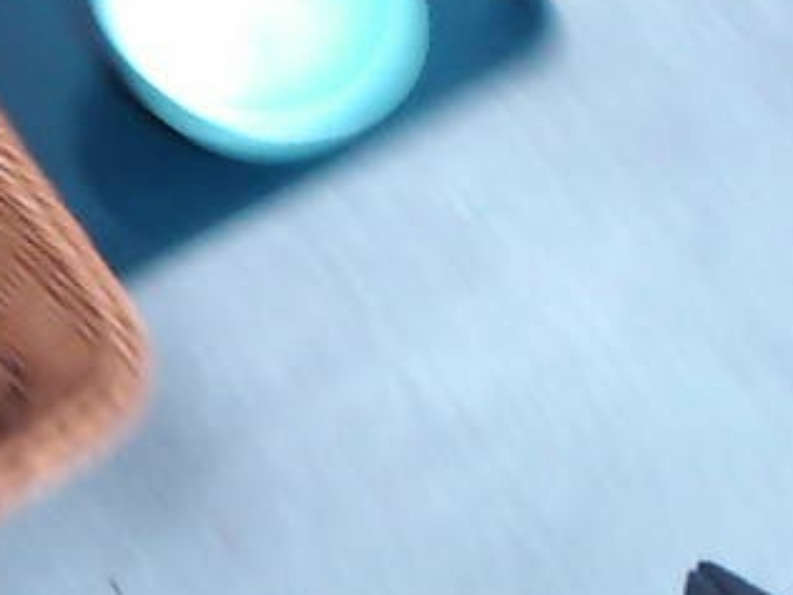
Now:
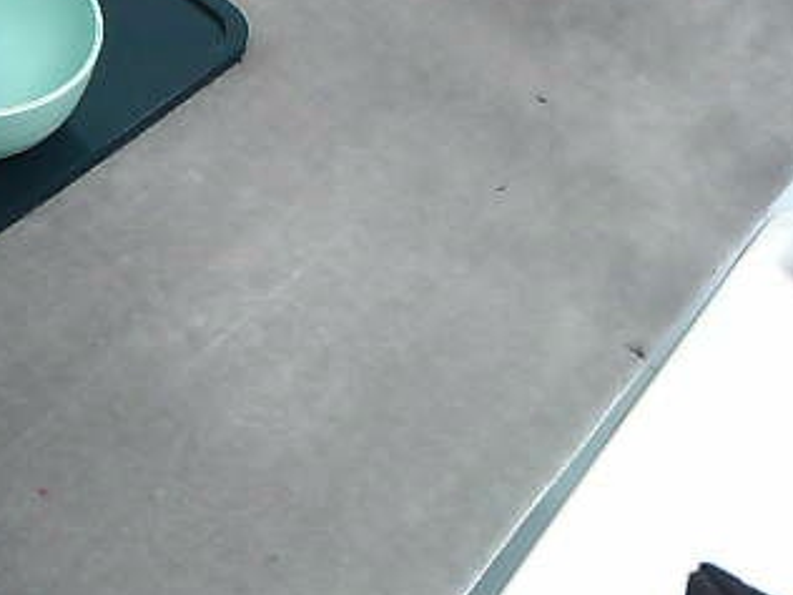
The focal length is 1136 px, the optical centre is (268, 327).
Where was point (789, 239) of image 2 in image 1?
out of view
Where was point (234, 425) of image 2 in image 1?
[437, 509]
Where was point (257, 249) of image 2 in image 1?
[503, 303]
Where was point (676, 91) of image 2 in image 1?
out of view
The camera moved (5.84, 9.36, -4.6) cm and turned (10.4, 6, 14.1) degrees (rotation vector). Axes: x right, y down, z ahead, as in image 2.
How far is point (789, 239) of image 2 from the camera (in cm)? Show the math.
Match in image 1: out of view, so can't triangulate
Depth ≈ 58.2 cm
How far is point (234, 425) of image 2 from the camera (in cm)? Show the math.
Match in image 1: (437, 509)
Lens distortion: small
Corrected for the turn = (437, 509) rotated by (-10.4, -6, -14.1) degrees = (389, 689)
Parallax in y = 689 - 425 = 264 px
Pixels from centre = 689 - 327 = 362 px
Depth = (focal length * move down - pixels from centre * move ahead) / parallax = (1136 * 9.36 - 362 * (-4.6)) / 264 = (10632.96 - (-1665.2)) / 264 = 12298.16 / 264 = 46.6 cm
